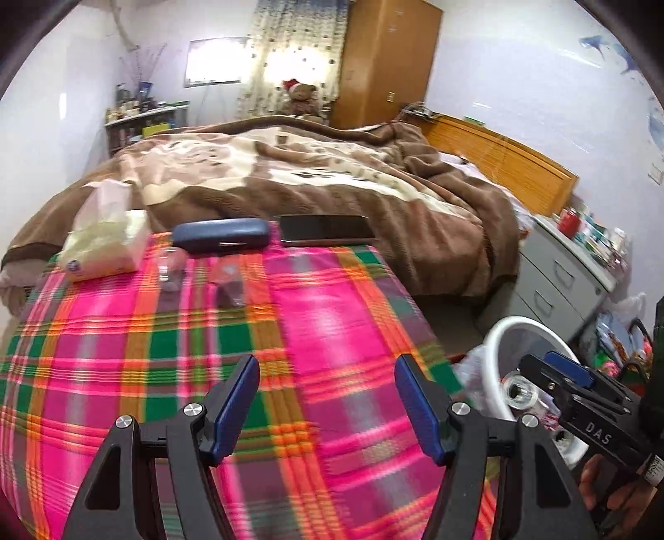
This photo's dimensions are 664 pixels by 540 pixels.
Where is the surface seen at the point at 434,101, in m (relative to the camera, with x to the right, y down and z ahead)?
(0.847, -1.519, 1.501)

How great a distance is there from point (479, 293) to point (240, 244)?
0.758 m

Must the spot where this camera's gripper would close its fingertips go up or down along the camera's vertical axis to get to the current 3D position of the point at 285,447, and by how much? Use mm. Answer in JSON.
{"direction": "down", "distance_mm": 84}

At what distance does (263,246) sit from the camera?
13.36 inches

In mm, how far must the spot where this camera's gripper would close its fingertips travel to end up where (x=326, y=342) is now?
117

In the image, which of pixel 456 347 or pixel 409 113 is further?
pixel 409 113

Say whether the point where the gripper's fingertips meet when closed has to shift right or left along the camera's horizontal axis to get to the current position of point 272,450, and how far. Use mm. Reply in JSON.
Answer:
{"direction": "left", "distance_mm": 42}

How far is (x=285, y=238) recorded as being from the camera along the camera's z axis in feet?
1.160

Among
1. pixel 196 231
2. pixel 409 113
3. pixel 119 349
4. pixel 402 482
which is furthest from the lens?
pixel 409 113

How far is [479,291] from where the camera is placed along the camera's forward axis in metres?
0.748

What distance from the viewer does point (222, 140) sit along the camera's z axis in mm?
999

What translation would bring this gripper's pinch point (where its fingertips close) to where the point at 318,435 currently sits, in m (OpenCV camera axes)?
(-0.008, 0.078, 0.048)

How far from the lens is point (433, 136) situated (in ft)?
4.949

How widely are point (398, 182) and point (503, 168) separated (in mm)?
875

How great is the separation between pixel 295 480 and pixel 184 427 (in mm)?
129

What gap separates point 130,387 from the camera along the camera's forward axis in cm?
16.7

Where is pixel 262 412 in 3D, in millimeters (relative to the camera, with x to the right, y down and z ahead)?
(-53, 97, 185)

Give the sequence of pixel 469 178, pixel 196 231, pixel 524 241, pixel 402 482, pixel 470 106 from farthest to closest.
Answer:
pixel 470 106 > pixel 469 178 > pixel 524 241 > pixel 196 231 > pixel 402 482

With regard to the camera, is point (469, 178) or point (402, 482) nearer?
point (402, 482)

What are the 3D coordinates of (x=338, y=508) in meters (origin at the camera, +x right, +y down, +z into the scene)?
(0.007, 0.156, 0.134)

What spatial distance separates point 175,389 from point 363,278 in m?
0.251

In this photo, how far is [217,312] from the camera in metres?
0.250

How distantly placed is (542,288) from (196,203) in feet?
3.566

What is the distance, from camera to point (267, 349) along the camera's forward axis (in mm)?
230

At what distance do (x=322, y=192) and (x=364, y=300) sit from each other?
1.291ft

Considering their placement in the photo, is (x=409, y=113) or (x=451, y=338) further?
(x=409, y=113)

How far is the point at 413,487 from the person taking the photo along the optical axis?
0.149m
